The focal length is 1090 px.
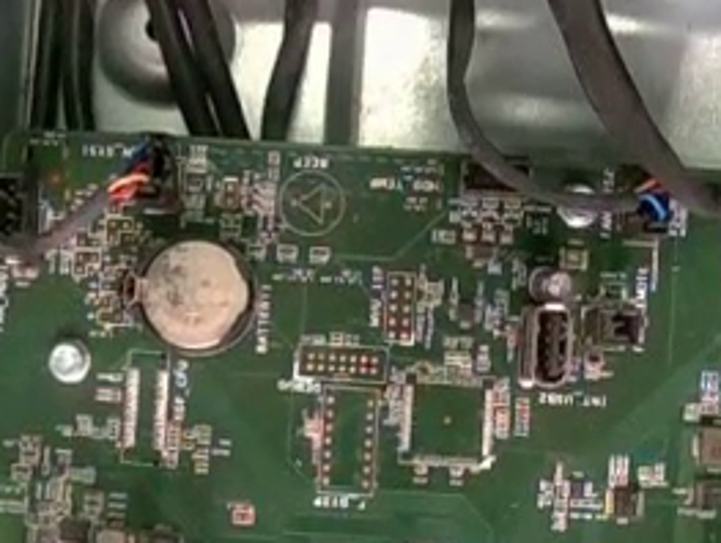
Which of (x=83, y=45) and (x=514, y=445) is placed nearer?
(x=514, y=445)

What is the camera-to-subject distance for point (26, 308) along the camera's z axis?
0.21m

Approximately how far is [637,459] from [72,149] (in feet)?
0.40

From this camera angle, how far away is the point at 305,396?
20.5cm

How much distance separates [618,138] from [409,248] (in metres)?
0.05

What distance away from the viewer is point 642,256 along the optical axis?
0.678 ft

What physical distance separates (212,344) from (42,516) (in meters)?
0.05

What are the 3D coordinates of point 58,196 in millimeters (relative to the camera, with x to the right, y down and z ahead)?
(-58, -14, 208)

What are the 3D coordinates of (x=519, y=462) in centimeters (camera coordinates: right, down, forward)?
(3.0, 3.6, 20.4)

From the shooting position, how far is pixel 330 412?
204 mm

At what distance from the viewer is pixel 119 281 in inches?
8.09

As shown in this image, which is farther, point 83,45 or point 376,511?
point 83,45

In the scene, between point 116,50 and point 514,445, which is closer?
point 514,445

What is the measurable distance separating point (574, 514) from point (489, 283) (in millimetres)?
46

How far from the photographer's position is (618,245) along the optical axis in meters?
0.21

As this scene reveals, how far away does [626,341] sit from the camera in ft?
0.66

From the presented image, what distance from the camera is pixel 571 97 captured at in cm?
22.3

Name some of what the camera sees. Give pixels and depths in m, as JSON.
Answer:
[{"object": "coin battery", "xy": [193, 294], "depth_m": 0.200}]
